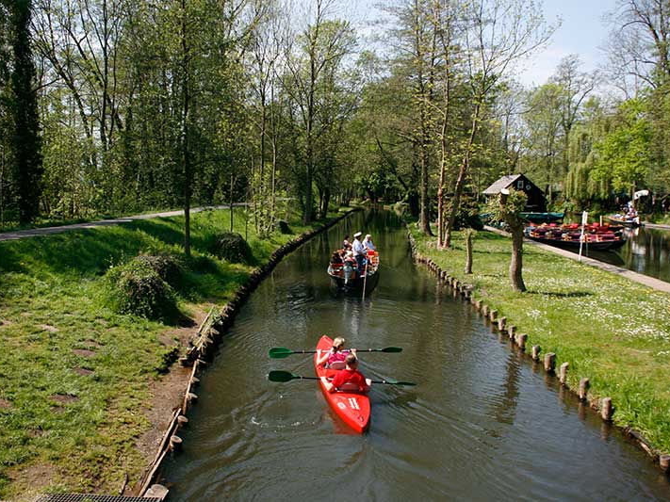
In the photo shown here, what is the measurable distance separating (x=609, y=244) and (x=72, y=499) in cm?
3495

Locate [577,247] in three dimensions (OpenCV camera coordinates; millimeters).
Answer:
(16588, -258, 34765)

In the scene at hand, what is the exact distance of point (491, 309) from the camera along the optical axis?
57.1 ft

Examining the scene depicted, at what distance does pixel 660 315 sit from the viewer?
573 inches

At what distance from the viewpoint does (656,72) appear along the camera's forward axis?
4252 cm

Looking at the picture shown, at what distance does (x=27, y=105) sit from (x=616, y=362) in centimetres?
2616

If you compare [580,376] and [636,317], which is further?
[636,317]

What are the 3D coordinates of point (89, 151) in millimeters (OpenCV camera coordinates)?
(-13341, -5419, 27616)

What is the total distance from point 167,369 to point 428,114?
25.7 m

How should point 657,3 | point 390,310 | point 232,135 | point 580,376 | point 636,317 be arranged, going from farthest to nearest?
point 657,3
point 232,135
point 390,310
point 636,317
point 580,376

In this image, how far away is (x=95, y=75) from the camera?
3367cm

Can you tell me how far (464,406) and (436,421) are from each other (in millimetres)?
1047

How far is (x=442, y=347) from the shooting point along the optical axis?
14.8 meters

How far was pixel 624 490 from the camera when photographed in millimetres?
8182

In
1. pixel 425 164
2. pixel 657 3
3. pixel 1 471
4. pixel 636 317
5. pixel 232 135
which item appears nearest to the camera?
pixel 1 471

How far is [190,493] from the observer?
785 cm

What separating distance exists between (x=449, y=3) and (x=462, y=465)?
26681mm

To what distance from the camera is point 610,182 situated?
5701 centimetres

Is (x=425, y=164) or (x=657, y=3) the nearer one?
(x=425, y=164)

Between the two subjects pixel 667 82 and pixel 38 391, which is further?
pixel 667 82

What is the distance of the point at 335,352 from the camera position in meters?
11.9

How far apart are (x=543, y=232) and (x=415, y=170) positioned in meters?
13.4

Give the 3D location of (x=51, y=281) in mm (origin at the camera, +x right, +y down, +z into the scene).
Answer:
(-7824, 832, 14046)
